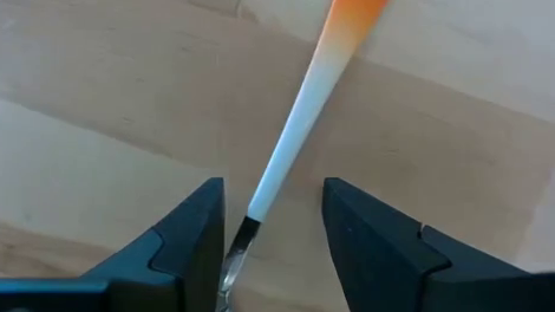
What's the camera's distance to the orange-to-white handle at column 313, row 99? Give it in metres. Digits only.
0.108
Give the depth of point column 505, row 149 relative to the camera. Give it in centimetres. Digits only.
11.0
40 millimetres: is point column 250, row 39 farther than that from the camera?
yep
